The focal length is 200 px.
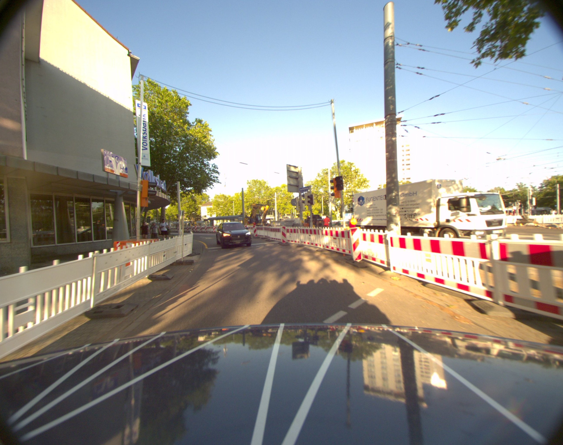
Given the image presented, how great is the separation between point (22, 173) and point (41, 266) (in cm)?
425

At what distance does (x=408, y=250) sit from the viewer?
13.8ft

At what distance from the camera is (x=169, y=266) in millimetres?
7229

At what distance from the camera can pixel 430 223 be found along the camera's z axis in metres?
10.4

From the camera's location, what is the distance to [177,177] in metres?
26.7

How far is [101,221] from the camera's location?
11495 mm

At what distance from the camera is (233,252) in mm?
11287

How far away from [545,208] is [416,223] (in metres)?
82.8

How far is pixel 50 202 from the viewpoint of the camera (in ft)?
30.6

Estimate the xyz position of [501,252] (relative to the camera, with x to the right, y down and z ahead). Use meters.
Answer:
(8.75, 1.12, 7.92)

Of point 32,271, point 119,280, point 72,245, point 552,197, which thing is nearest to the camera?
point 119,280

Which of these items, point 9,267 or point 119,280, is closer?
point 119,280

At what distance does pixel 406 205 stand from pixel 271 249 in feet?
27.4

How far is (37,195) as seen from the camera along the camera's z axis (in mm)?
8946

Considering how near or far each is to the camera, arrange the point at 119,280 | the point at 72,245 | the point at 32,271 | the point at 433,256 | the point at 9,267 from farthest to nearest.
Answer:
the point at 72,245, the point at 32,271, the point at 9,267, the point at 119,280, the point at 433,256

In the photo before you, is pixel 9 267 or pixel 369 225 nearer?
pixel 9 267

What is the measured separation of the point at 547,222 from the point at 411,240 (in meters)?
24.0

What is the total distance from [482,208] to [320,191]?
47.1 meters

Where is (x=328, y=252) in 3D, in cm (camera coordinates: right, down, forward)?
(198, 121, 848)

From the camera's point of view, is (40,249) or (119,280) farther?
(40,249)

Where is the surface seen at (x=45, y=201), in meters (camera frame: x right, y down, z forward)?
(-11.25, -1.07, 9.36)

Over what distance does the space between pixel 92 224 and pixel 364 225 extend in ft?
56.9

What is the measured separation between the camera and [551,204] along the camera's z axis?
58226 millimetres
